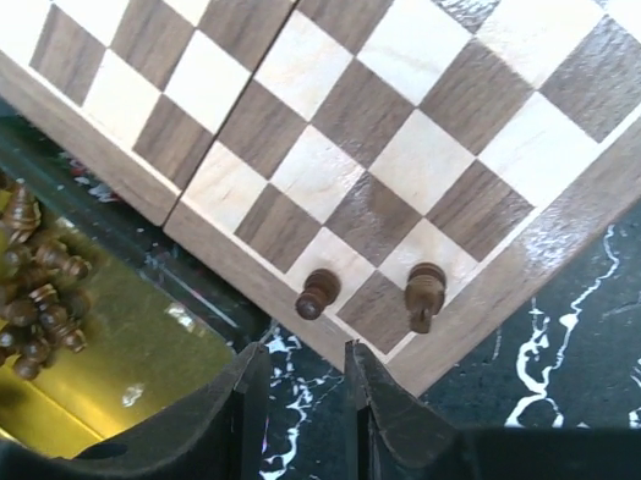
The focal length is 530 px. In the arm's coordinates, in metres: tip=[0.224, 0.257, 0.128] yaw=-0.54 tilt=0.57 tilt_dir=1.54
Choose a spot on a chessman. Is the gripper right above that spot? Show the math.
Chessman: at (39, 310)
Spot straight below the gripper: (371, 259)
Error right in the picture ≈ -0.181 m
Error up in the picture ≈ -0.044 m
Picture right, in the arm's axes = (cos(yaw), sin(yaw)) = (cos(-0.54), sin(-0.54)) = (0.858, -0.514)
Picture up, in the arm's axes = (-sin(yaw), cos(yaw)) = (0.514, 0.858)
Move = error right · picture right + error up · picture up = -0.181 · (0.858, -0.514) + (-0.044) · (0.514, 0.858) = (-0.178, 0.055) m
New position = tip + move = (0.224, 0.257) + (-0.178, 0.055) = (0.046, 0.312) m
Length of the move = √((-0.178)² + 0.055²) = 0.186 m
Lined up (within 0.02 m)? 0.186 ≥ 0.02, so no
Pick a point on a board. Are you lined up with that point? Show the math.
Board: at (450, 126)
Spot straight below the gripper: (371, 259)
Error right in the picture ≈ 0.029 m
Error up in the picture ≈ 0.055 m
Picture right, in the arm's axes = (cos(yaw), sin(yaw)) = (cos(-0.54), sin(-0.54)) = (0.858, -0.514)
Picture up, in the arm's axes = (-sin(yaw), cos(yaw)) = (0.514, 0.858)
Move = error right · picture right + error up · picture up = 0.029 · (0.858, -0.514) + 0.055 · (0.514, 0.858) = (0.053, 0.032) m
New position = tip + move = (0.224, 0.257) + (0.053, 0.032) = (0.277, 0.289) m
Length of the move = √(0.053² + 0.032²) = 0.062 m
Lined up (within 0.02 m)? 0.062 ≥ 0.02, so no
